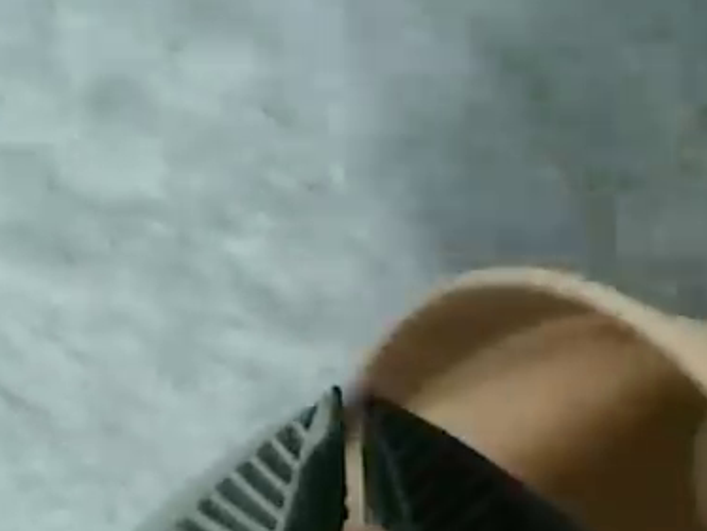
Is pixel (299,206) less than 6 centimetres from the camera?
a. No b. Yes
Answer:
a
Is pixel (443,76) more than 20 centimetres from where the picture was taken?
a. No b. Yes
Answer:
a
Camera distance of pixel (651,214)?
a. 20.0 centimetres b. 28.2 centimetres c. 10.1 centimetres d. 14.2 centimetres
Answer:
d
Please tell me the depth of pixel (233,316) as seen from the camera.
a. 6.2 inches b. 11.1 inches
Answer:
a
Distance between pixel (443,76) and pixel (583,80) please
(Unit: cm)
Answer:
2.2 centimetres.
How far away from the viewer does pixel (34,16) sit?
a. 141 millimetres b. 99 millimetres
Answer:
a
